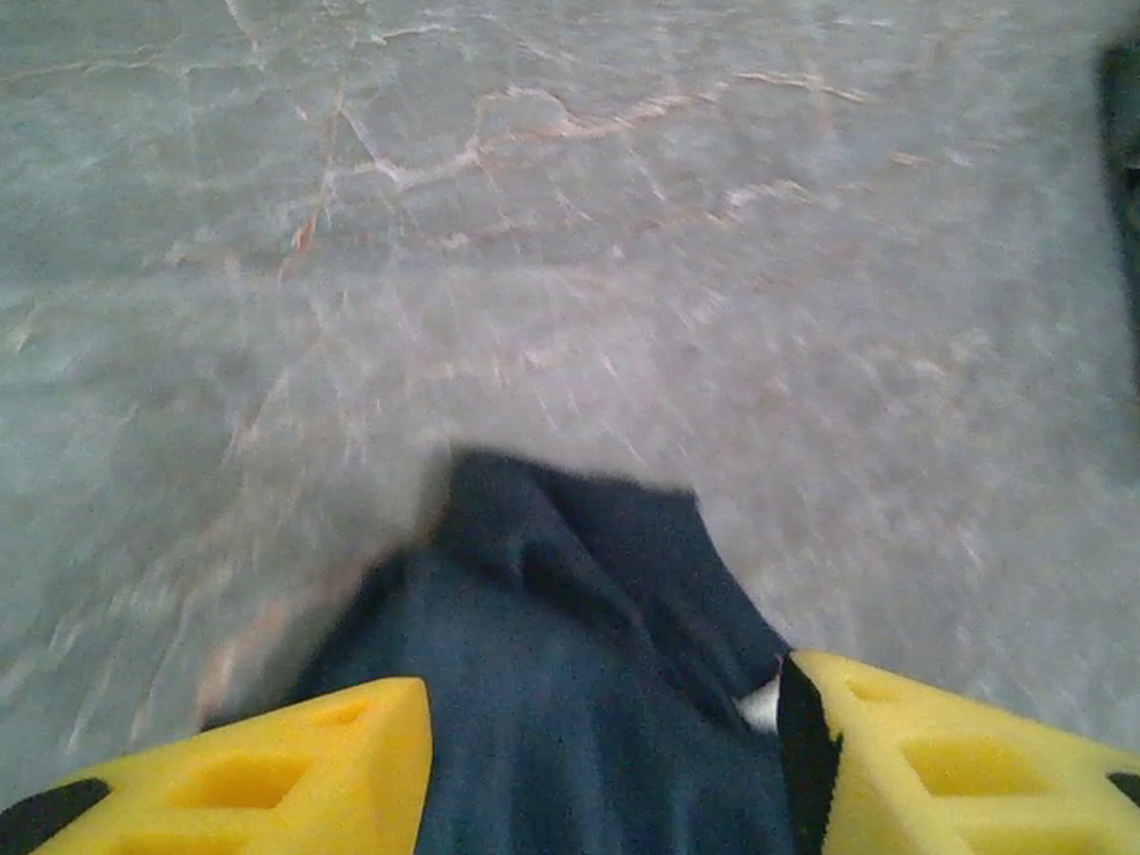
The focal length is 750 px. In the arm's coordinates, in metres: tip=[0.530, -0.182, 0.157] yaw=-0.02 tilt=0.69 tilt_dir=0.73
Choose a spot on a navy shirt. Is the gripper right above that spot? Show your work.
Navy shirt: at (564, 622)
Going straight down, the gripper lands at: (365, 544)
Error right in the image ≈ 0.049 m
Error up in the image ≈ -0.024 m
Image right, in the arm's axes = (cos(yaw), sin(yaw)) = (cos(-0.02), sin(-0.02)) = (1.000, -0.020)
Image up, in the arm's axes = (-sin(yaw), cos(yaw)) = (0.020, 1.000)
Move = error right × image right + error up × image up = 0.049 × (1.000, -0.020) + (-0.024) × (0.020, 1.000) = (0.049, -0.025) m
Target = tip + move = (0.530, -0.182) + (0.049, -0.025) = (0.579, -0.207) m
Distance to move = √(0.049² + (-0.025)²) = 0.055 m
Lined up (within 0.02 m)? 0.055 ≥ 0.02, so no
